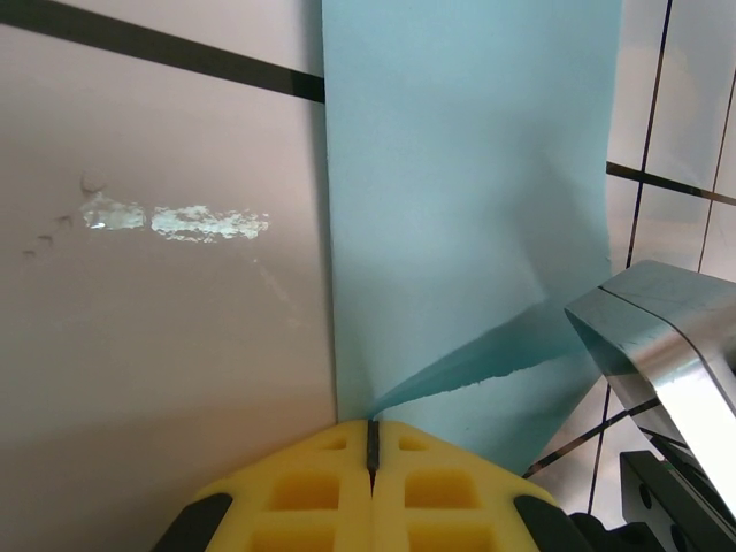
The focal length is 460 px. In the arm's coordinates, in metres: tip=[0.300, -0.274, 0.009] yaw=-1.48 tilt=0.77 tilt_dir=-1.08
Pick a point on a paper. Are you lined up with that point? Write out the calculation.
Paper: pixel (468, 108)
Going straight down, the gripper lands at: (368, 441)
Error right in the picture ≈ 0.026 m
Error up in the picture ≈ 0.069 m
Picture right, in the arm's axes = (cos(yaw), sin(yaw)) = (cos(-1.48), sin(-1.48)) = (0.091, -0.996)
Picture up, in the arm's axes = (-sin(yaw), cos(yaw)) = (0.996, 0.091)
Move = error right * picture right + error up * picture up = 0.026 * (0.091, -0.996) + 0.069 * (0.996, 0.091) = (0.071, -0.020) m
New position = tip + move = (0.300, -0.274) + (0.071, -0.020) = (0.371, -0.294) m
Distance to move = sqrt(0.071^2 + (-0.020)^2) = 0.074 m
Lined up (within 0.02 m)? 0.074 >= 0.02, so no
